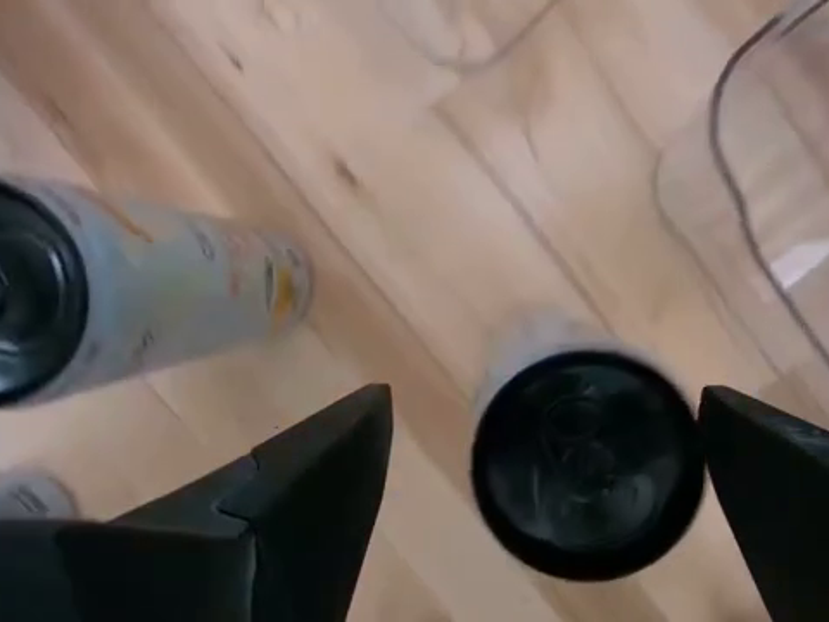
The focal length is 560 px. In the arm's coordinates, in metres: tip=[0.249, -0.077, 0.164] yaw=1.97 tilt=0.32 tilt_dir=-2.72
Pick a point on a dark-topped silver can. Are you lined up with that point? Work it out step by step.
Dark-topped silver can: pixel (586, 458)
Going straight down, the gripper lands at: (550, 410)
Error right in the image ≈ 0.005 m
Error up in the image ≈ -0.004 m
Image right, in the arm's axes = (cos(yaw), sin(yaw)) = (cos(1.97), sin(1.97)) = (-0.389, 0.921)
Image up, in the arm's axes = (-sin(yaw), cos(yaw)) = (-0.921, -0.389)
Move = error right × image right + error up × image up = 0.005 × (-0.389, 0.921) + (-0.004) × (-0.921, -0.389) = (0.002, 0.006) m
Target = tip + move = (0.249, -0.077) + (0.002, 0.006) = (0.251, -0.071) m
Length of the move = √(0.002² + 0.006²) = 0.006 m
Lined up (within 0.02 m)? 0.006 < 0.02, so yes
